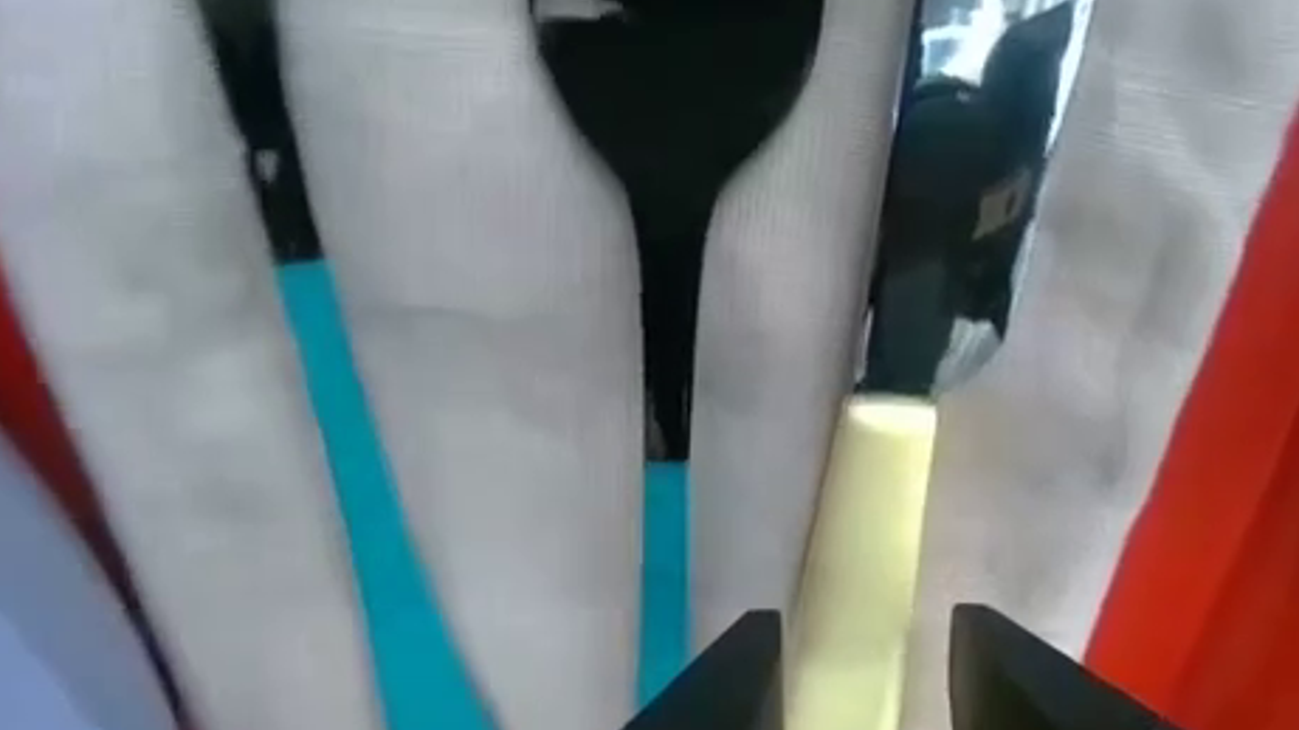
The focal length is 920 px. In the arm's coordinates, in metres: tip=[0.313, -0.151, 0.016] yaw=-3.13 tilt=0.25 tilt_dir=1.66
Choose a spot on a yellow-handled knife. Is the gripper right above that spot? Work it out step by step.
Yellow-handled knife: at (874, 514)
Where the gripper would land: (862, 645)
Gap right in the image ≈ 0.001 m
Gap up in the image ≈ 0.017 m
Image right, in the arm's axes = (cos(yaw), sin(yaw)) = (cos(-3.13), sin(-3.13)) = (-1.000, -0.012)
Image up, in the arm's axes = (-sin(yaw), cos(yaw)) = (0.012, -1.000)
Move = gap right · image right + gap up · image up = 0.001 · (-1.000, -0.012) + 0.017 · (0.012, -1.000) = (-0.001, -0.017) m
Goal = tip + move = (0.313, -0.151) + (-0.001, -0.017) = (0.312, -0.168) m
Distance to move = √((-0.001)² + (-0.017)²) = 0.017 m
Lined up (within 0.02 m)? 0.017 < 0.02, so yes
